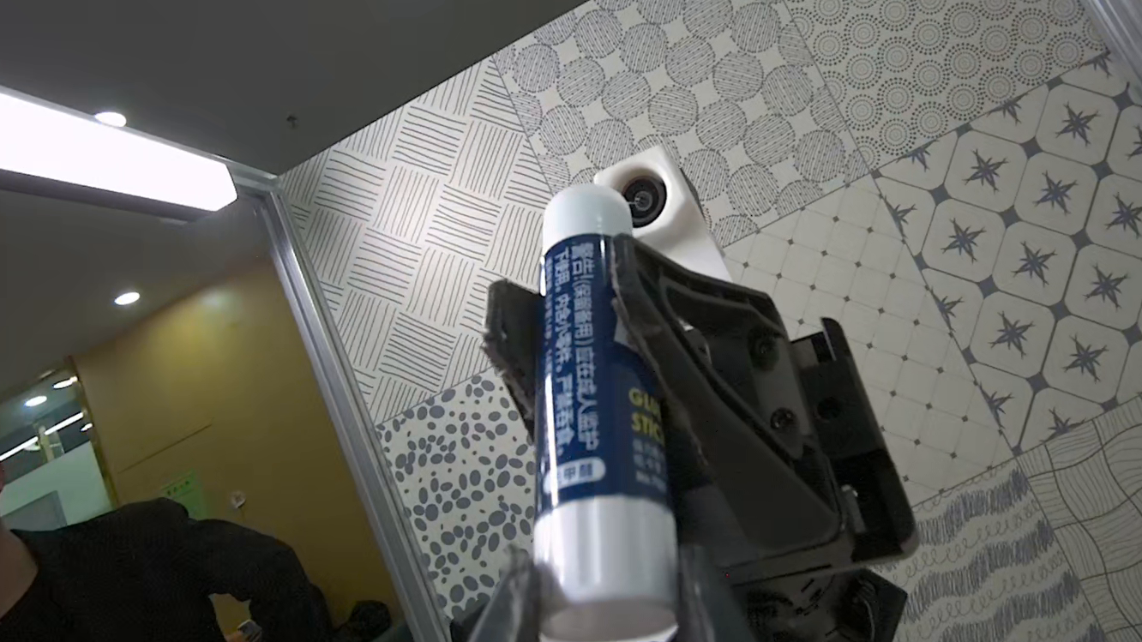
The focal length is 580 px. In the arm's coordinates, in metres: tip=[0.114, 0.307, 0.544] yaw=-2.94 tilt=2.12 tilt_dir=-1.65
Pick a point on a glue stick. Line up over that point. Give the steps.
Glue stick: at (606, 533)
Spot straight below the gripper: (605, 581)
Error right in the picture ~ 0.004 m
Error up in the picture ~ -0.008 m, after correcting for the viewing angle (in raw pixels, the point is above the landing spot)
Picture right, in the arm's axes = (cos(yaw), sin(yaw)) = (cos(-2.94), sin(-2.94)) = (-0.980, -0.200)
Picture up, in the arm's axes = (-sin(yaw), cos(yaw)) = (0.200, -0.980)
Move = error right * picture right + error up * picture up = 0.004 * (-0.980, -0.200) + (-0.008) * (0.200, -0.980) = (-0.006, 0.007) m
New position = tip + move = (0.114, 0.307) + (-0.006, 0.007) = (0.108, 0.314) m
Length of the move = sqrt((-0.006)**2 + 0.007**2) = 0.009 m
Lined up to begin with (within 0.02 m)? 0.009 < 0.02, so yes
